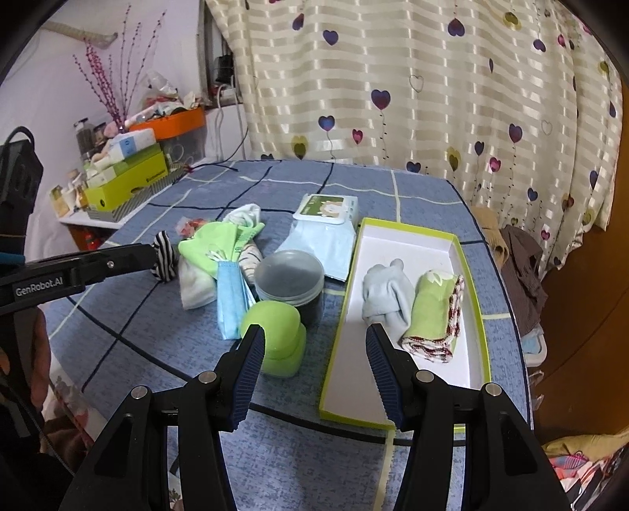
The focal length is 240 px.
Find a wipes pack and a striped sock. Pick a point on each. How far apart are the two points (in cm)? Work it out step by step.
Wipes pack: at (326, 231), depth: about 27.9 cm
Striped sock: at (164, 254), depth: about 29.7 cm
Offset in the image plane: about 22.7 cm
Depth offset = 29.7 - 27.9 = 1.8 cm
Total distance = sqrt(offset in the image plane^2 + depth offset^2) = sqrt(22.7^2 + 1.8^2) = 22.8 cm
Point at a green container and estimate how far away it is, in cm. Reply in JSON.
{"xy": [275, 333], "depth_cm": 18.6}
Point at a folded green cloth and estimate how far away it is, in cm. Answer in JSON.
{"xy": [432, 314], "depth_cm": 22.3}
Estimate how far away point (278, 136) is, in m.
0.67
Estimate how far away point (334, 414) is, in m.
0.16
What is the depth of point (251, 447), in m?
0.16
